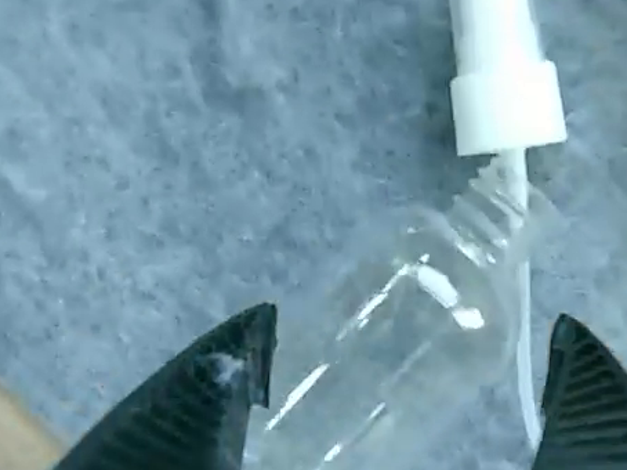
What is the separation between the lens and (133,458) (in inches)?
3.41

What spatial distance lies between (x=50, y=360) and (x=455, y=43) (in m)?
0.130

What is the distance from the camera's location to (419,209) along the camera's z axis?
0.147 m

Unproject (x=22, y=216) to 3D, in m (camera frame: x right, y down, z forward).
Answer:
(-0.075, -0.005, 0.165)

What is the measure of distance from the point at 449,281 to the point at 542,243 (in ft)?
0.076

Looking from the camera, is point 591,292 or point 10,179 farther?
point 10,179

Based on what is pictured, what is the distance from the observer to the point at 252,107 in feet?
0.494

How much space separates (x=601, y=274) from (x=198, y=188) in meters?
0.098

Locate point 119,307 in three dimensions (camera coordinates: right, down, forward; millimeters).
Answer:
(-50, 18, 163)

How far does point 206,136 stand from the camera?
153mm

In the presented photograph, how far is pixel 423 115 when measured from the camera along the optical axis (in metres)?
0.144

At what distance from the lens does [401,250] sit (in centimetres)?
14.9

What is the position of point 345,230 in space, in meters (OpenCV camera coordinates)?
(0.008, -0.001, 0.150)

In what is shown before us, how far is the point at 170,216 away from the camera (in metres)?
0.158

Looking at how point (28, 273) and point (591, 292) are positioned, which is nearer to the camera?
point (591, 292)

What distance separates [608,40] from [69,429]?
16.4 cm

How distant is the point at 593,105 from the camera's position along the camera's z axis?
0.137 meters

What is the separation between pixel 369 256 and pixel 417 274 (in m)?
0.012

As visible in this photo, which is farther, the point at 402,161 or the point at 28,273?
the point at 28,273

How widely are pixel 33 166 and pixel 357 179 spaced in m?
0.083

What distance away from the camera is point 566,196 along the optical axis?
14.1cm
